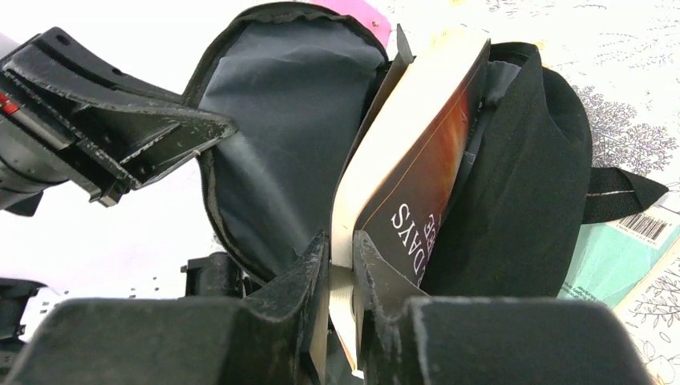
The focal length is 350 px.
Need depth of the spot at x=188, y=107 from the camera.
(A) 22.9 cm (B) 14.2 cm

(A)

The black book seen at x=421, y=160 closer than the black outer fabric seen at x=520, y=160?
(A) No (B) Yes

(B)

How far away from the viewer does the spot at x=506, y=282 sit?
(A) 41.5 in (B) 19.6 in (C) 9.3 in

(C)

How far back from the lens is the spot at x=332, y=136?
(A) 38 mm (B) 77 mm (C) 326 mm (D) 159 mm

(C)

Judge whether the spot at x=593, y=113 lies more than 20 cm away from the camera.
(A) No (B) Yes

(B)

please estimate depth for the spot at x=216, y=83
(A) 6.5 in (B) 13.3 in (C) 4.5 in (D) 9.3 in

(D)

